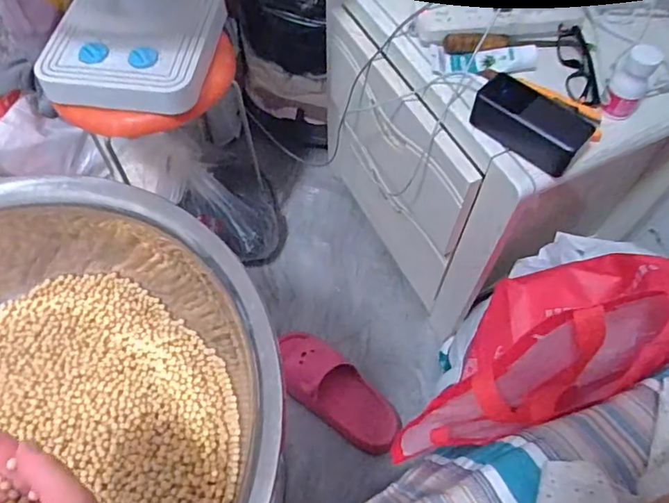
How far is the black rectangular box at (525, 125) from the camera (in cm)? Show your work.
Edges: (477, 90), (577, 153)
Actual size ≈ 13.9 cm
Size in the image = √((577 − 477)² + (153 − 90)²) = 118 px
Focal length ≈ 520 px
Depth = focal length × actual size / size in the image = 520 × 13.9 / 118 = 61.3 cm
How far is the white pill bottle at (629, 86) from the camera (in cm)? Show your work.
Edges: (649, 44), (610, 119)
Actual size ≈ 10.2 cm
Size in the image = √((649 − 610)² + (119 − 44)²) = 85 px
Depth = focal length × actual size / size in the image = 520 × 10.2 / 85 = 62.4 cm
